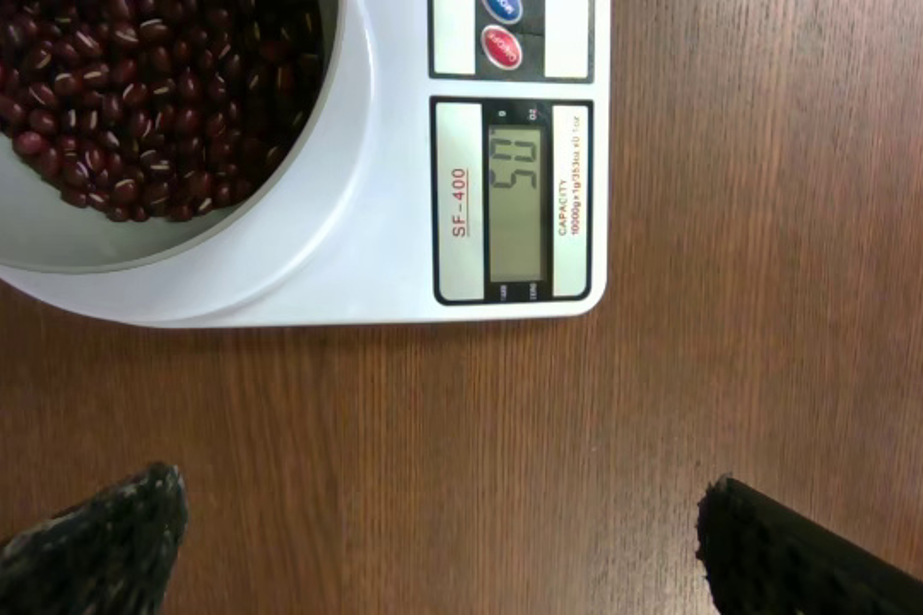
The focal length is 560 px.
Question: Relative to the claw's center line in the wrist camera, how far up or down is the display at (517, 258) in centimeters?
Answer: Jog 0.3 cm up.

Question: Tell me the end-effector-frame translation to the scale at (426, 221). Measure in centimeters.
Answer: 0.8 cm to the left, 1.7 cm up and 10.8 cm forward in the hand's frame.

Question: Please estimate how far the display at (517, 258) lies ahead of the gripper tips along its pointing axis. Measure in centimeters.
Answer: Estimated 10.9 cm.

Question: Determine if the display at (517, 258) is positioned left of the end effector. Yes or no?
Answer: no

